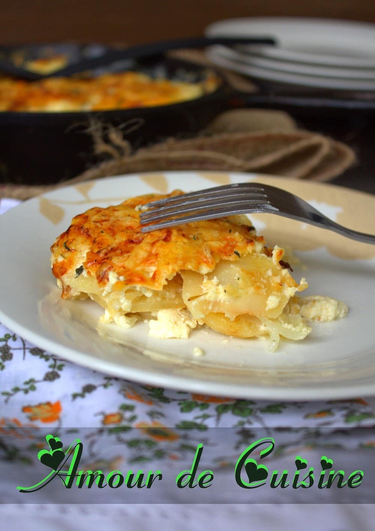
> How far is the slice of potato gratin near <184, 276> from me, looking through this camera?
(A) 39 centimetres (B) 66 centimetres
(A)
> How long do you think the slice of potato gratin near <184, 276> is?
(A) 7 centimetres (B) 13 centimetres
(B)
